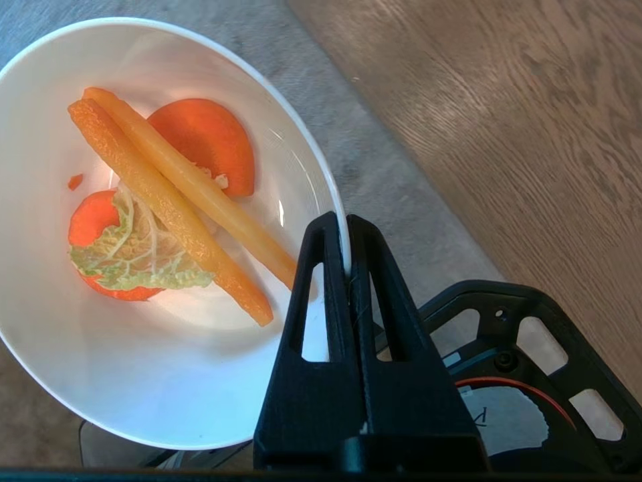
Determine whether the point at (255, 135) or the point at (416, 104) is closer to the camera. The point at (255, 135).
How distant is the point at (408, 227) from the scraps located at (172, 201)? ~638mm.
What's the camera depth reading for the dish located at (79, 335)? ~144mm.
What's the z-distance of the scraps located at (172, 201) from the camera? ~130mm.
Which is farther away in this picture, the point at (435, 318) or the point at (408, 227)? The point at (408, 227).
